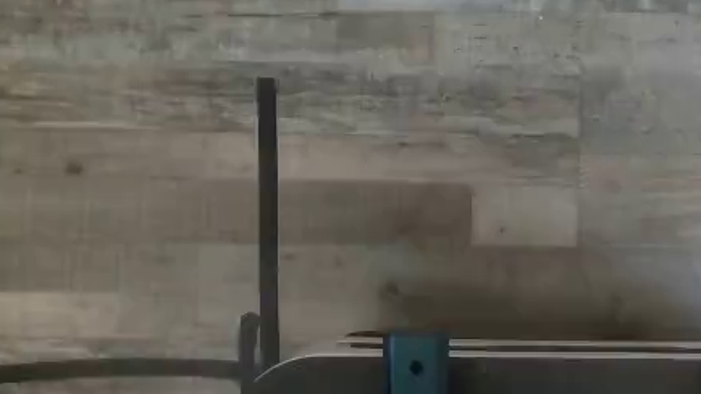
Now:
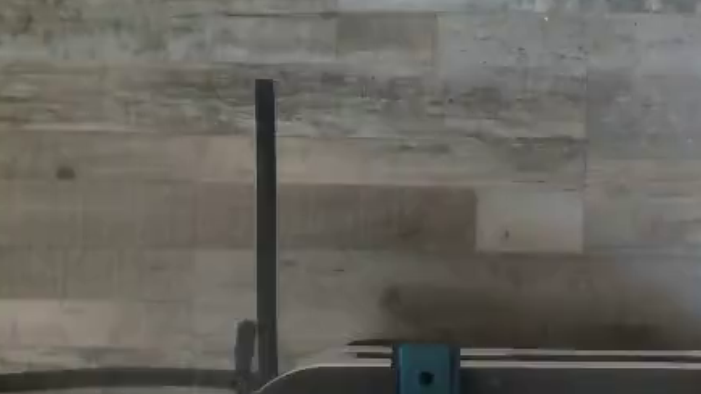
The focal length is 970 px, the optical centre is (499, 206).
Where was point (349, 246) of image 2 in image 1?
[349, 240]
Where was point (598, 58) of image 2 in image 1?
[591, 57]
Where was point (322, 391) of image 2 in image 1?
[316, 380]
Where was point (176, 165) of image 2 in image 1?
[181, 161]
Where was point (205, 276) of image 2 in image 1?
[209, 270]
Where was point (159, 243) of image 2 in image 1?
[164, 237]
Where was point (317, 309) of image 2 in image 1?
[317, 301]
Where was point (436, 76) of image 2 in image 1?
[433, 75]
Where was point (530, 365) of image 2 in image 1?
[517, 355]
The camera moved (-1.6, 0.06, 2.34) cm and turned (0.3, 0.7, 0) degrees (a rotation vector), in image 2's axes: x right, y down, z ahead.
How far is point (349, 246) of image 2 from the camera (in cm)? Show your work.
Match in image 1: (349, 240)
Lens distortion: small
Without the rotation = (349, 240) rotated by (-0.3, -0.7, 0) degrees = (337, 245)
Disparity in x = 337 − 349 = -12 px
Pixels from centre = 337 − 499 = -162 px
Depth = (focal length × move right − pixels from centre × move ahead) / disparity = (970 × (-1.6) − (-162) × 2.34) / (-12) = (-1552 − (-379.08)) / (-12) = -1172.92 / (-12) = 97.7 cm
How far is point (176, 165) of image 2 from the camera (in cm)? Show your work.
Match in image 1: (181, 161)
Lens distortion: small
Without the rotation = (181, 161) rotated by (-0.3, -0.7, 0) degrees = (168, 166)
Disparity in x = 168 − 176 = -8 px, too small to triangulate
Estimated depth ≈ 97.2 cm
